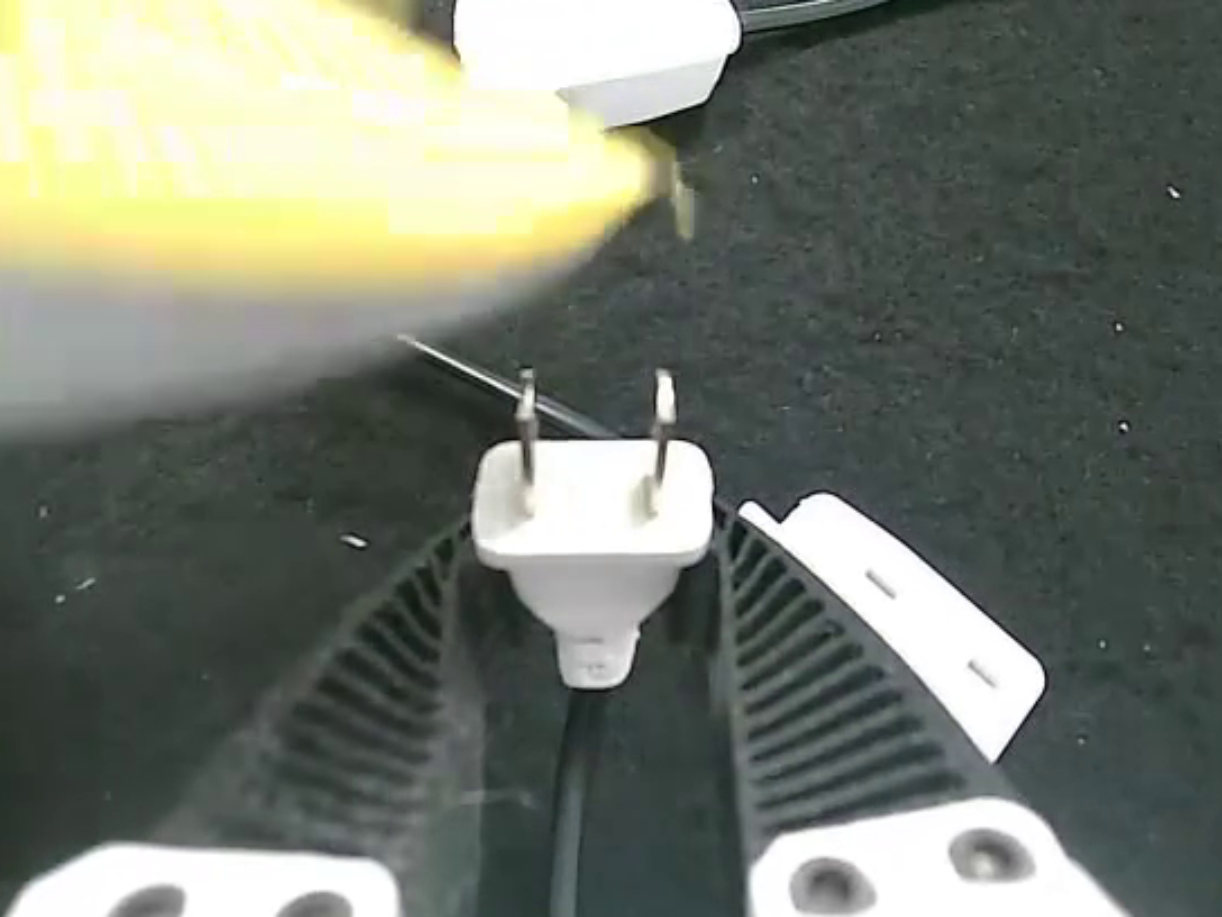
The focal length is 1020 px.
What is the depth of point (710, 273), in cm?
20.5
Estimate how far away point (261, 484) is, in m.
0.175
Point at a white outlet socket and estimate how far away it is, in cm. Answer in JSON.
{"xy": [591, 28], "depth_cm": 19.3}
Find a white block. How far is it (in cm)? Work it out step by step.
Pixel: (901, 619)
Edge pixels: (802, 500), (1023, 720)
Apparent size = √((1023 - 802)² + (720 - 500)²) = 312 px
Real size ≈ 5.0 cm
Depth = focal length · real size / apparent size = 1020 · 5.0 / 312 = 16.3 cm
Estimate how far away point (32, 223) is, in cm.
4.5
